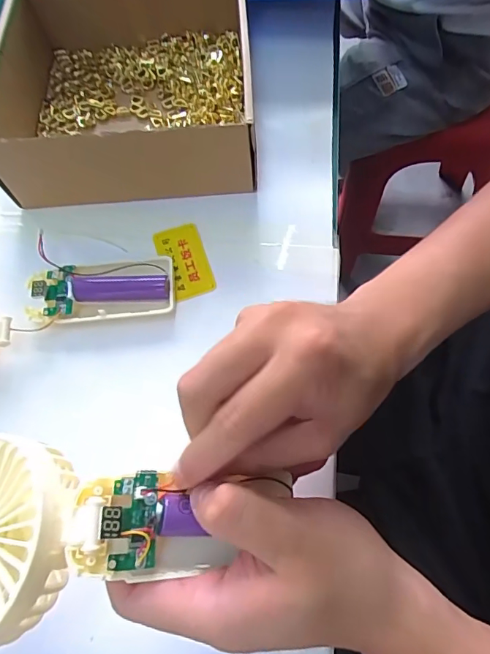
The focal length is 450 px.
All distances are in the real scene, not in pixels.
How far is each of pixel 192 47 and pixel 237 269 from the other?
0.249m

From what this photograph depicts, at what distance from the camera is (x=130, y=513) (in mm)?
210

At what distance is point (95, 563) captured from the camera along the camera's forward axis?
0.200 meters

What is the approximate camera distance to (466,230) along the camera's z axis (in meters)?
0.293

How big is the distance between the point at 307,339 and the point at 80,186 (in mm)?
263

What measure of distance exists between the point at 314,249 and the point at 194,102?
0.187m

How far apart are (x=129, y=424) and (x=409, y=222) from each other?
1138 mm

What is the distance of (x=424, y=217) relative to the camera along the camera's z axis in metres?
1.257

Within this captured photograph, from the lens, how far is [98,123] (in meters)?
0.422

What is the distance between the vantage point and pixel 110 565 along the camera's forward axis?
0.198 meters

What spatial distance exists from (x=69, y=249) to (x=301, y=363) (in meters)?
0.247

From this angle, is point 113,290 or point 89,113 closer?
point 113,290

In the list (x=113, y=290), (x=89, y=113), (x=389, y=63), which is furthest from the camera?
(x=389, y=63)

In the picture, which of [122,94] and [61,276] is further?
[122,94]

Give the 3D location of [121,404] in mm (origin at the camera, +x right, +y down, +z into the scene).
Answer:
(-86, 54, 329)

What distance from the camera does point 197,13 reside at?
434mm

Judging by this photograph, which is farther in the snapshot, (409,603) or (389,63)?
(389,63)

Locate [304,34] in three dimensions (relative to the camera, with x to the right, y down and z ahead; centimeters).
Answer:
(6.1, -30.1, 45.4)

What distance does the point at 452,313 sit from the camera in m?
0.263

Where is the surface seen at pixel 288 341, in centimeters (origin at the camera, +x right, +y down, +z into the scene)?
(1.9, 0.6, 19.5)

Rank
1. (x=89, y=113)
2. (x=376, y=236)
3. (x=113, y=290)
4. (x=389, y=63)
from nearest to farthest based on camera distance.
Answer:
(x=113, y=290) → (x=89, y=113) → (x=389, y=63) → (x=376, y=236)

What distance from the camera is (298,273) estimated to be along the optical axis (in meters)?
0.347
